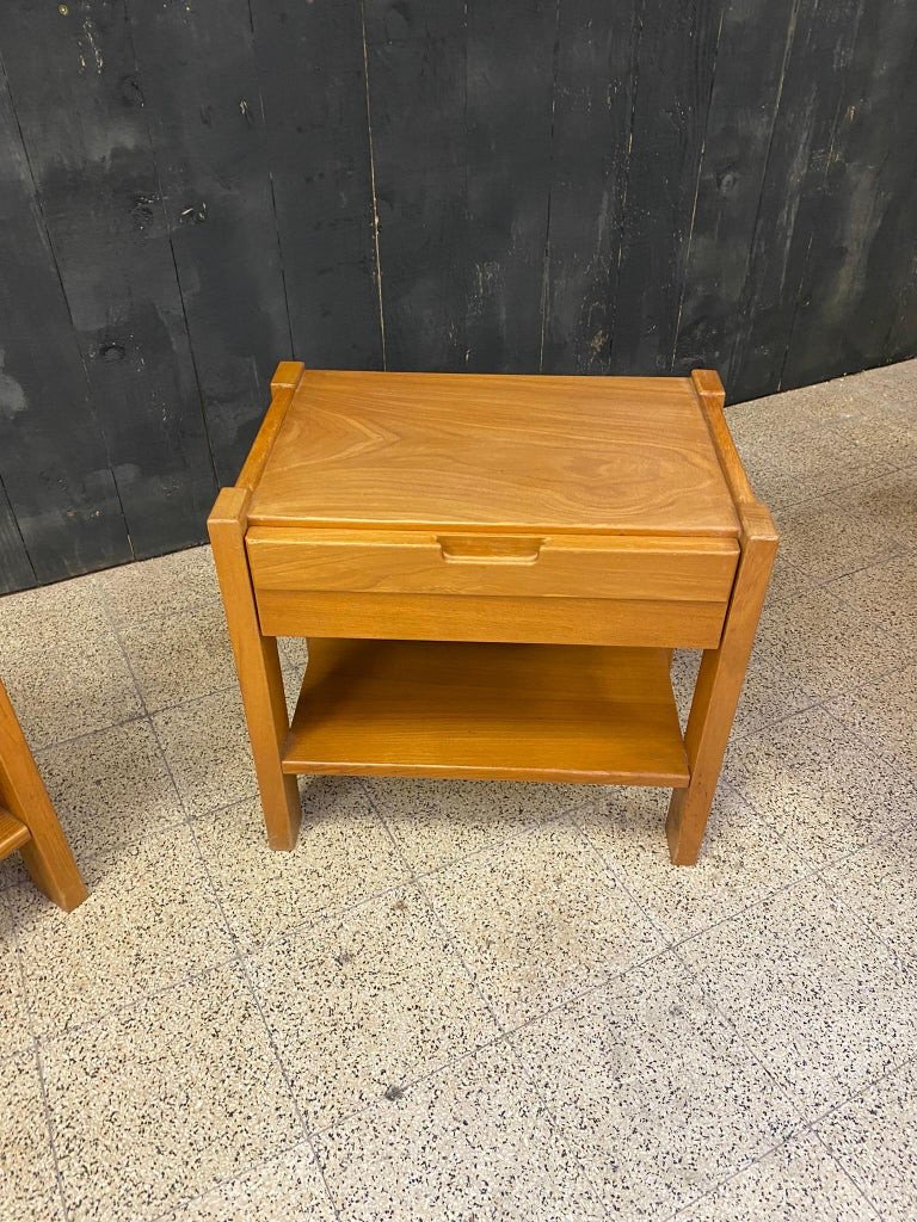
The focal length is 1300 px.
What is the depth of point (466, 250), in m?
1.881
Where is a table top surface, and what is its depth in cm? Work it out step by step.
Pixel: (494, 455)
Edge pixels: (270, 451), (718, 462)
Size in pixels = √((718 - 270)² + (462 - 451)²) = 448 px
Real size ≈ 45.0 cm
Distance = focal length · real size / size in pixels = 1300 · 45.0 / 448 = 130.6 cm
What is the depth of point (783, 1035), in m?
1.287
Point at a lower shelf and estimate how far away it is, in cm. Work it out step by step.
Pixel: (490, 711)
Edge pixels: (299, 704), (676, 718)
Size in pixels = √((676 - 299)² + (718 - 704)²) = 377 px
Real size ≈ 41.4 cm
Distance = focal length · real size / size in pixels = 1300 · 41.4 / 377 = 142.8 cm
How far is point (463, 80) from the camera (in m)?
1.733
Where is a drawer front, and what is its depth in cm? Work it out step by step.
Pixel: (492, 563)
Edge pixels: (250, 560), (733, 571)
Size in pixels = √((733 - 250)² + (571 - 560)²) = 483 px
Real size ≈ 45.2 cm
Distance = focal length · real size / size in pixels = 1300 · 45.2 / 483 = 121.7 cm
